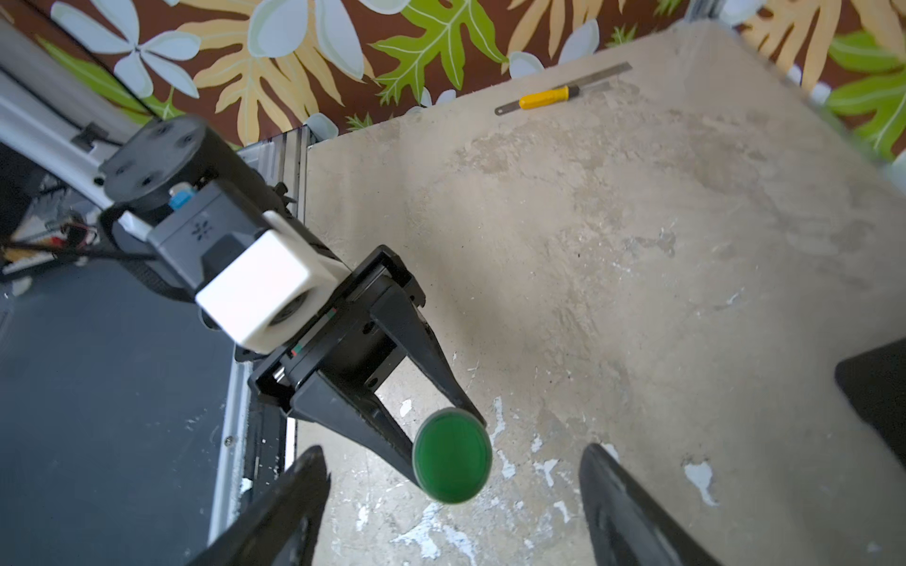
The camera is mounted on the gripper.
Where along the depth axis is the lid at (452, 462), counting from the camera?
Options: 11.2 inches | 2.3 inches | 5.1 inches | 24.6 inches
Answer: 5.1 inches
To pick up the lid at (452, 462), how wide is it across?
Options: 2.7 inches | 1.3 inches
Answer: 1.3 inches
